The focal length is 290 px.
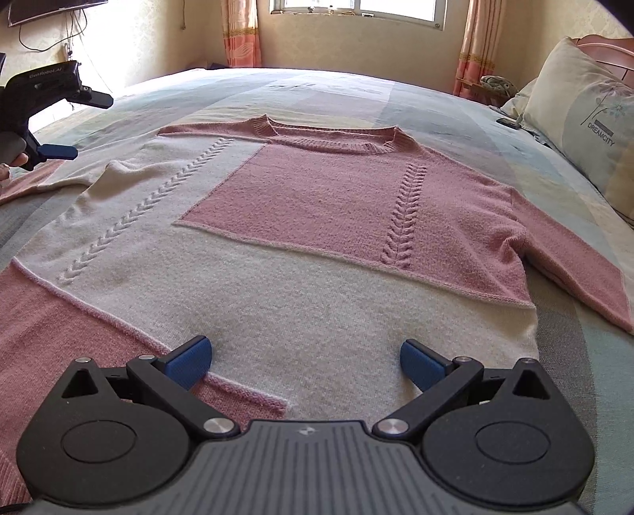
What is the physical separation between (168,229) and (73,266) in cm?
9.0

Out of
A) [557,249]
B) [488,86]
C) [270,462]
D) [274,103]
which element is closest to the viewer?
[270,462]

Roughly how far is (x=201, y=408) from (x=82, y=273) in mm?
191

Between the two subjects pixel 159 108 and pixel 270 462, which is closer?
pixel 270 462

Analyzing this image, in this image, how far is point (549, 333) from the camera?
160 mm

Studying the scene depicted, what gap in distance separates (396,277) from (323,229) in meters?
0.068

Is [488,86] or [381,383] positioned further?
[488,86]

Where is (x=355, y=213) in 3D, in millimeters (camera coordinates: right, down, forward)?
(40, -49, 242)

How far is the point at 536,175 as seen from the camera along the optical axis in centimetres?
38.8

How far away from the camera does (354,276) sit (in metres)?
0.189

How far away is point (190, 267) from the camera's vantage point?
0.191 m

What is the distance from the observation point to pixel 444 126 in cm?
50.5

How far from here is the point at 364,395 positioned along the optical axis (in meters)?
0.133

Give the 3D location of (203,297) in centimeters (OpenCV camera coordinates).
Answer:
(-6.3, 1.5, 17.3)

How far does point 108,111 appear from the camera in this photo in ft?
2.068

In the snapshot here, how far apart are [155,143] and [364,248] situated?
0.334 metres

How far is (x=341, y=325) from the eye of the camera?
162 millimetres

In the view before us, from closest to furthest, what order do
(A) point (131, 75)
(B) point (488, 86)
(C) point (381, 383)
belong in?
1. (C) point (381, 383)
2. (B) point (488, 86)
3. (A) point (131, 75)

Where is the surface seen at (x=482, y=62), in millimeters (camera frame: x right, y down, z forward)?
(1289, -1539, 1470)

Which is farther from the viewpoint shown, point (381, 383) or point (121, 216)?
point (121, 216)

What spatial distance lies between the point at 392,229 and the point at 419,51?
2.388 meters

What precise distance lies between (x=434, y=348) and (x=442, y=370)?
60 millimetres

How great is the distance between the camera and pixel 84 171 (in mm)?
305
